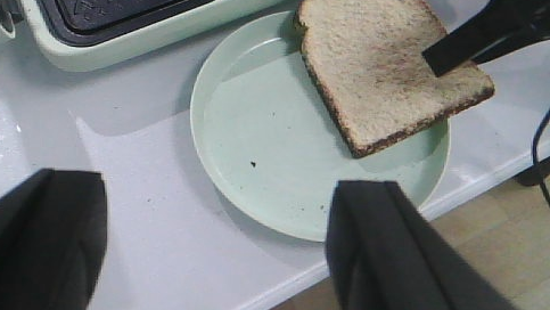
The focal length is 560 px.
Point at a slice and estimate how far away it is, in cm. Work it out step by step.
Pixel: (367, 30)
Edge pixels: (316, 87), (439, 22)
Apparent size = √((439 - 316)² + (87 - 22)²) = 139 px
Physical size ≈ 10.7 cm
Distance = focal length · physical size / apparent size = 560 · 10.7 / 139 = 43.1 cm
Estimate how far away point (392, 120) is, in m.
0.404
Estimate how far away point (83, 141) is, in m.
0.412
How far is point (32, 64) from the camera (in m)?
0.443
